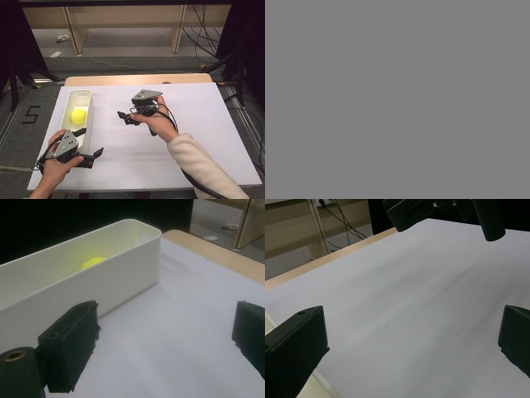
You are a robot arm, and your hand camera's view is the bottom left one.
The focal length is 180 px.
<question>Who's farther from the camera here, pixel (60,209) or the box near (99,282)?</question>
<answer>pixel (60,209)</answer>
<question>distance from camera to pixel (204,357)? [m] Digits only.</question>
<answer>0.226</answer>
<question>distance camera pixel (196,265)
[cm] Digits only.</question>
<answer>36.7</answer>
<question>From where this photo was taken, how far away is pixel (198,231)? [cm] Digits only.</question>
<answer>193.9</answer>
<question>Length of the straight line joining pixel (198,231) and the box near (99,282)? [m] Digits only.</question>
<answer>1.996</answer>
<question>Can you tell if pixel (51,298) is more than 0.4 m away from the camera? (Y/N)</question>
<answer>N</answer>
